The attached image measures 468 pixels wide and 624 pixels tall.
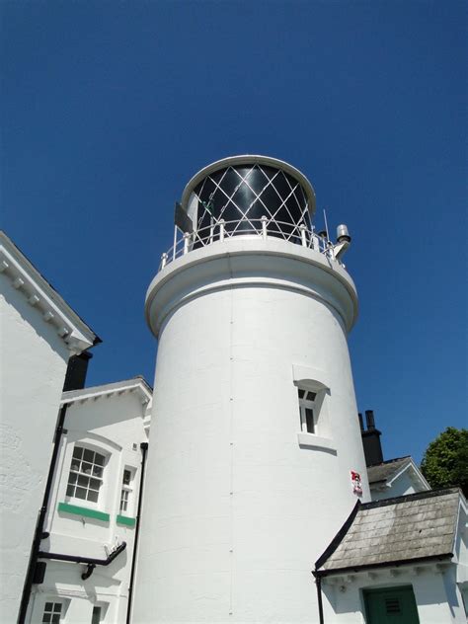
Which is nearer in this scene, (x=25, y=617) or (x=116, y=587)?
(x=25, y=617)

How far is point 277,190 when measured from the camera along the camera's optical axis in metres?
14.4

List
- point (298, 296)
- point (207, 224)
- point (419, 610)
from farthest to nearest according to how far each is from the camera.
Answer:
point (207, 224) → point (298, 296) → point (419, 610)

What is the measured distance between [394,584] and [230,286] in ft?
22.7

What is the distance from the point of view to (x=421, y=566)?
8180 millimetres

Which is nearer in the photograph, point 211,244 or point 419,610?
point 419,610

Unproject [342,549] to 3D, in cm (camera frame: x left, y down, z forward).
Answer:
(-204, 449, 948)

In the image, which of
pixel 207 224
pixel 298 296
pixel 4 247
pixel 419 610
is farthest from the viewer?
pixel 207 224

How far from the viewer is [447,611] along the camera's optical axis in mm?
7711

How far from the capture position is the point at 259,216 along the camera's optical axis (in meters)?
13.8

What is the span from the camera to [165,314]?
13.3 meters

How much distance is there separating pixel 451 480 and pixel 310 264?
20381 mm

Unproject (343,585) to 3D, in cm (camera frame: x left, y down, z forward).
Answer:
(-197, 492, 905)

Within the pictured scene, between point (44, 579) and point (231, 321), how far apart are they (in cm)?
631

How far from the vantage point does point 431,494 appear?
948 cm

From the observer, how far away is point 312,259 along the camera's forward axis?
1229 cm

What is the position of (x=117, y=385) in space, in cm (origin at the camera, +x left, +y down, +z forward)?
(290, 184, 1256)

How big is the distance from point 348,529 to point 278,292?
5348mm

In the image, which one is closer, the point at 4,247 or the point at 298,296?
the point at 4,247

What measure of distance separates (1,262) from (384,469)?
1436cm

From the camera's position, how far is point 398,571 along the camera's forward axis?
27.6 ft

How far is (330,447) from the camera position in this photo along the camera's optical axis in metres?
10.6

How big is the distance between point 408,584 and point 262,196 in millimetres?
9920
